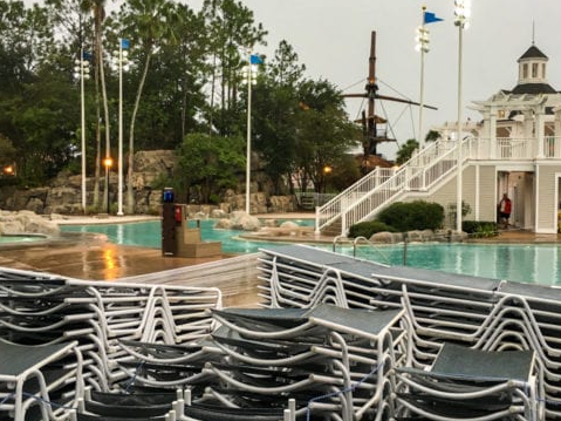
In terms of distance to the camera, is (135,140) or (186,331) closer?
(186,331)

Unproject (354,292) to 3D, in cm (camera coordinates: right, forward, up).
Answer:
(68, 569, -75)

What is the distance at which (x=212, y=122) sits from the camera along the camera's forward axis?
143 ft

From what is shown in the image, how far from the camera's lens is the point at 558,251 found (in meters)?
18.0

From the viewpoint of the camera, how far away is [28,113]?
38785 millimetres

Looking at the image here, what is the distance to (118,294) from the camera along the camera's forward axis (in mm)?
5633

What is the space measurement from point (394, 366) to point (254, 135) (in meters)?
38.4

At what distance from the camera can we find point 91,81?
41755mm

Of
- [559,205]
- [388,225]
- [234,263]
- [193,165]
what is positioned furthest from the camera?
[193,165]

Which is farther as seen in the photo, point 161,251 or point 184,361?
point 161,251

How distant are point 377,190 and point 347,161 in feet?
61.0

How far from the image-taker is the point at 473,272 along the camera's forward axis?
48.5ft

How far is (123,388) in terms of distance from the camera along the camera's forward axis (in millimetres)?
4614

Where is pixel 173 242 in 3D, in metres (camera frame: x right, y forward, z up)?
(-2.04, 12.28, -0.61)

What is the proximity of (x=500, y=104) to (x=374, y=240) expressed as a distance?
7.92 m

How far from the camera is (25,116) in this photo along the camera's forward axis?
1530 inches

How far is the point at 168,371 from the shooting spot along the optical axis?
4.54 m

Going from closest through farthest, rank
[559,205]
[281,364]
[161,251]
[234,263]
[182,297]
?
[281,364], [182,297], [234,263], [161,251], [559,205]

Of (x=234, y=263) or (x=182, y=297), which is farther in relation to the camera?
(x=234, y=263)

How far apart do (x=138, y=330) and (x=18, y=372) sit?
198 cm

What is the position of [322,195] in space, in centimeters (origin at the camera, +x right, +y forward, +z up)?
(268, 3937, 96)

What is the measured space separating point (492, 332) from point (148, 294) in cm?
305

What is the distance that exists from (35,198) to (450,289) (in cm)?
3675
